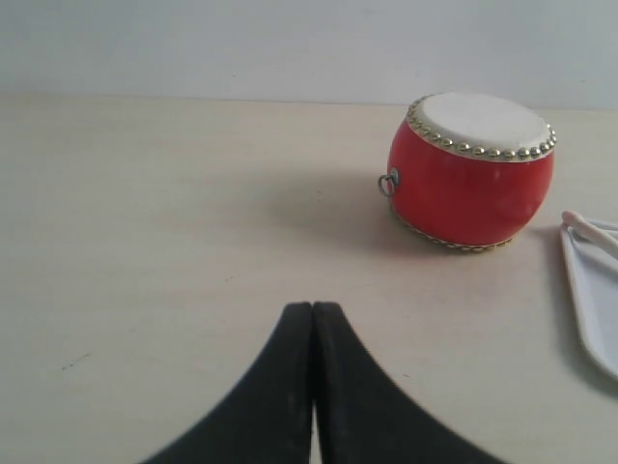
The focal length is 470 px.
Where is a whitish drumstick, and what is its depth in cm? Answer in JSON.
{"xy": [591, 232], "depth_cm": 42.6}
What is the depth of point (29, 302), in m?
0.344
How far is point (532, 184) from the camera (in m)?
0.379
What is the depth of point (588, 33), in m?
0.643
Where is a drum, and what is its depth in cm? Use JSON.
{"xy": [466, 181], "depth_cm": 37.3}
